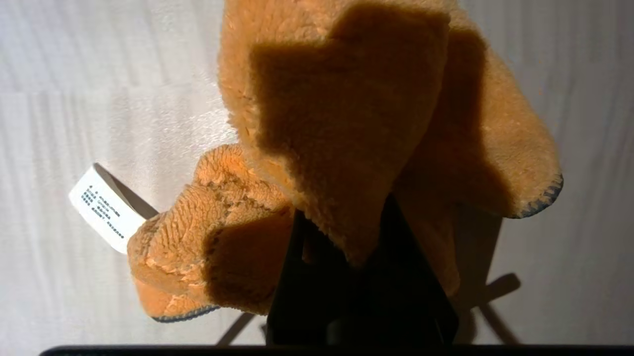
Query: How far from the camera would you say the white care label at [102, 207] is?
Result: 5.9 inches, roughly.
Query: Estimate how far from the lens the spot at [521, 48] is.
Result: The depth is 5.4 inches.
Query: dist the spot at [418, 214] to the white care label at [102, 207]?
Result: Somewhere around 5.6 inches.
